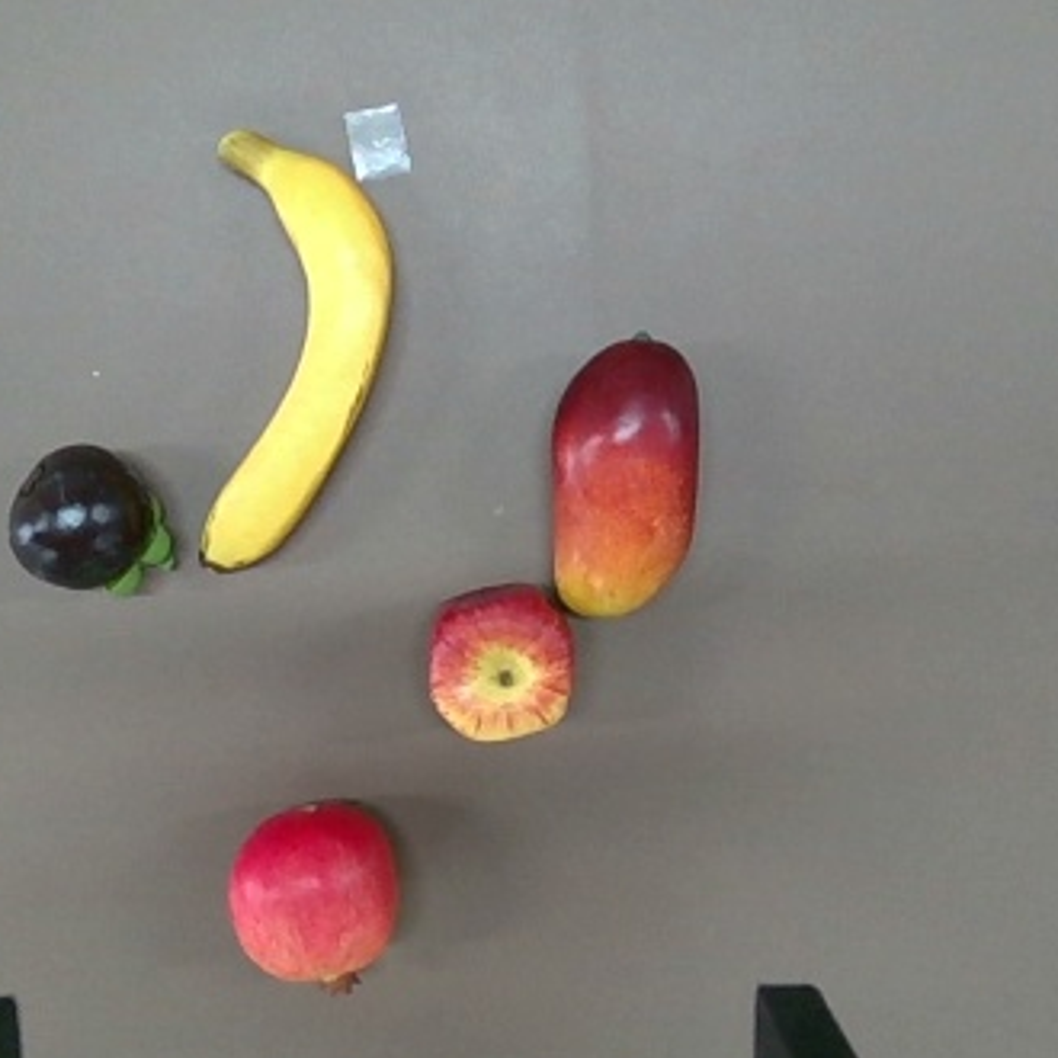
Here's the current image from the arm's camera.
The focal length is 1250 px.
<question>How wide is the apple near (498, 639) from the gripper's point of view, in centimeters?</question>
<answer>6 cm</answer>
